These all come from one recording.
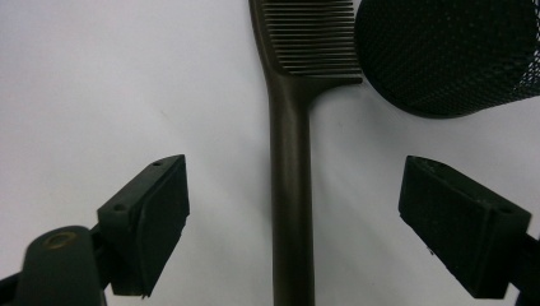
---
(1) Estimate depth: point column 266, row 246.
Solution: Roughly 13.9 cm.
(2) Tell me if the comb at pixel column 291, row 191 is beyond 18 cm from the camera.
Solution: Nope.
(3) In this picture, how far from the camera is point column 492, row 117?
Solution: Roughly 13.4 cm.
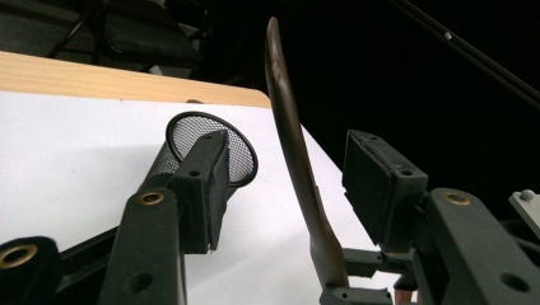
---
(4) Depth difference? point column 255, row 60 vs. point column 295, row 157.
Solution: Roughly 136.8 cm.
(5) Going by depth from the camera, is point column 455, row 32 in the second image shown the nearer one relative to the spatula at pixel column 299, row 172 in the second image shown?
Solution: Nope.
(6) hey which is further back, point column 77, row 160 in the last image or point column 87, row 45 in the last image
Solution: Point column 87, row 45 in the last image.
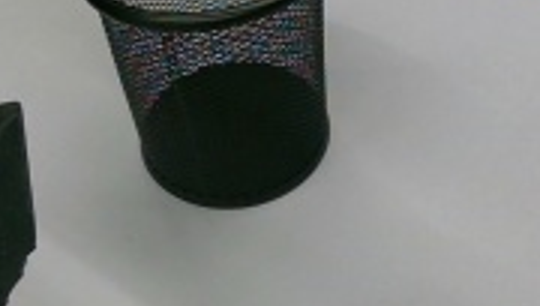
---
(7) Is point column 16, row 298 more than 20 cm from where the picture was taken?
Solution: Yep.
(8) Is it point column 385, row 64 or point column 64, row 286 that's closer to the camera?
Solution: Point column 64, row 286.
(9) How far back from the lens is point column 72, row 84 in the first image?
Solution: Roughly 14.7 cm.
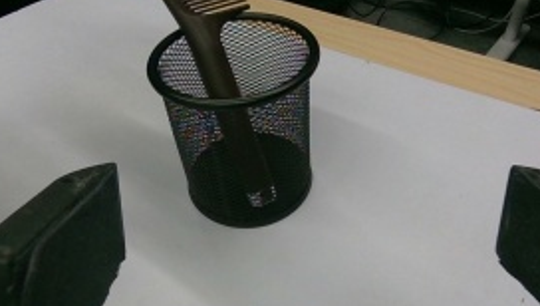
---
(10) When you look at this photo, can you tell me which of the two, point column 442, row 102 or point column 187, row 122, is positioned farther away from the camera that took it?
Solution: Point column 442, row 102.
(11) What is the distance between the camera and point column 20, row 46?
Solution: Roughly 45.2 cm.
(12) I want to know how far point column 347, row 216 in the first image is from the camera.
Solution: Roughly 13.7 cm.
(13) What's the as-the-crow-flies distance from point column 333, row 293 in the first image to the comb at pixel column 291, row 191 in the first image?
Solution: Roughly 5.9 cm.
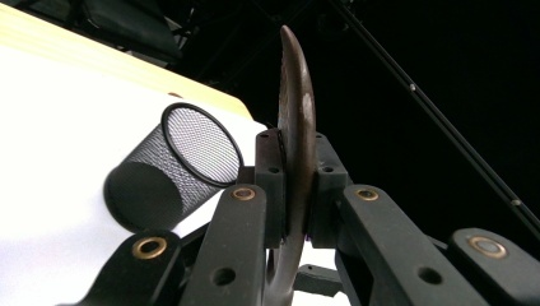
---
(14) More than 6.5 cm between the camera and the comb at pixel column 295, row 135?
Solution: Yep.
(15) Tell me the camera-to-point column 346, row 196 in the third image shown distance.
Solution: Roughly 26.5 cm.
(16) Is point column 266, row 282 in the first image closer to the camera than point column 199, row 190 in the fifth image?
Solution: Yep.
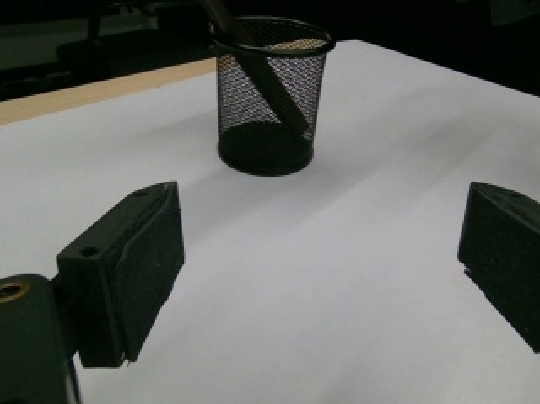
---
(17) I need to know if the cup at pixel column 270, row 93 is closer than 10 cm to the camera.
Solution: Nope.
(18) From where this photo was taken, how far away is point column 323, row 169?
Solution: Roughly 31.0 cm.
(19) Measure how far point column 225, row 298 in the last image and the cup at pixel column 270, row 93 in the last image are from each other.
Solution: Roughly 14.0 cm.
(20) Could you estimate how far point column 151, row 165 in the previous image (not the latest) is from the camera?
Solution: Roughly 22.3 cm.
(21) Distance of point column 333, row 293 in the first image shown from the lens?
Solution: Roughly 13.6 cm.
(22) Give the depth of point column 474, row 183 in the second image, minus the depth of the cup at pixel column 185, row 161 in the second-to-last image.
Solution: 81.2 cm.
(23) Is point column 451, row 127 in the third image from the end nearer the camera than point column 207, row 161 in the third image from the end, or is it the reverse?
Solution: Point column 207, row 161 in the third image from the end.
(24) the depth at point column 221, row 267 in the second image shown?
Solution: Roughly 28.4 cm.
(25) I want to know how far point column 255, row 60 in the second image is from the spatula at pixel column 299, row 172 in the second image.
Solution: Roughly 145.5 cm.
